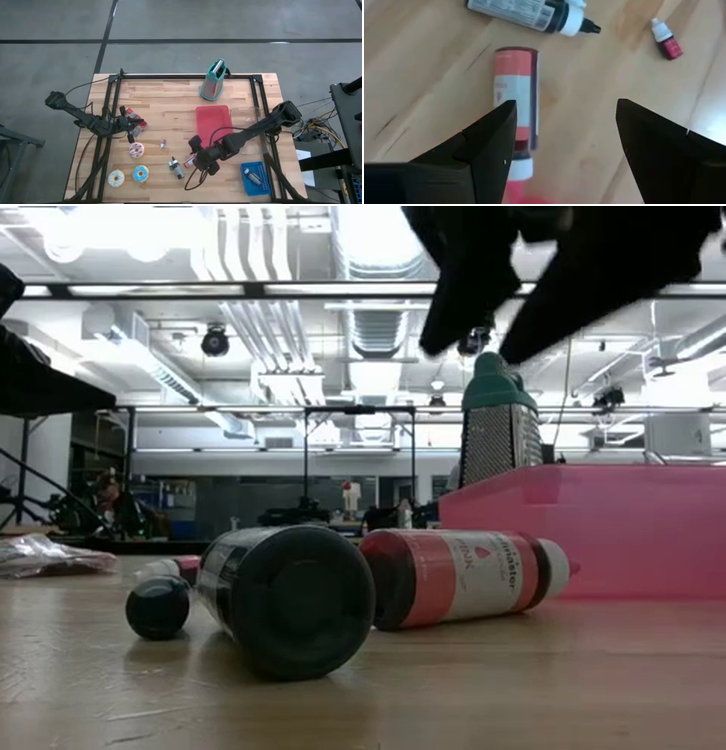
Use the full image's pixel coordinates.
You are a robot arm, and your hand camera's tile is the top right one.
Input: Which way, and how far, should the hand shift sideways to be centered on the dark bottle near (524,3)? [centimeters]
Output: 3.0 to the left
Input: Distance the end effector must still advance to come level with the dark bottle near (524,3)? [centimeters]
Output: 10.2
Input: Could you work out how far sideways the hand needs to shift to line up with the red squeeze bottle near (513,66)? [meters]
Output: 0.037 to the left
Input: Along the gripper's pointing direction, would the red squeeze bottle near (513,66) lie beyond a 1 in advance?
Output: Yes
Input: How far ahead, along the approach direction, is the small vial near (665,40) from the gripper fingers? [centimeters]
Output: 16.4
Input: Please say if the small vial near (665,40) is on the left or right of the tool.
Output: right
